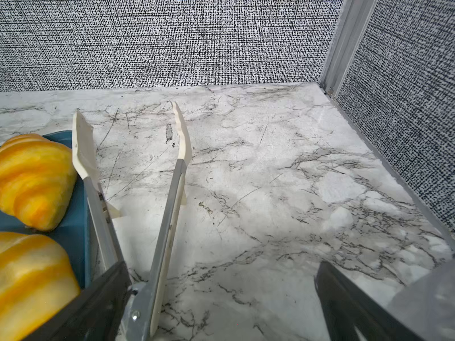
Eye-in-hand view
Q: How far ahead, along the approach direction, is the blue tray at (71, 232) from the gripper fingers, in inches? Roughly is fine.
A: It's 3 in.
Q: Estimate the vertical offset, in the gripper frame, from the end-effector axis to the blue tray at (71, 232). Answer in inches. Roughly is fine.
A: Move 2 in down.
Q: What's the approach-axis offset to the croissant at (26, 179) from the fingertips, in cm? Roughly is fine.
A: 9 cm in the pointing direction.
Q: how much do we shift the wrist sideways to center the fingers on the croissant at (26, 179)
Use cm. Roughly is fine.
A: It's 18 cm to the left.
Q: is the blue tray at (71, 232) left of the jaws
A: Yep.
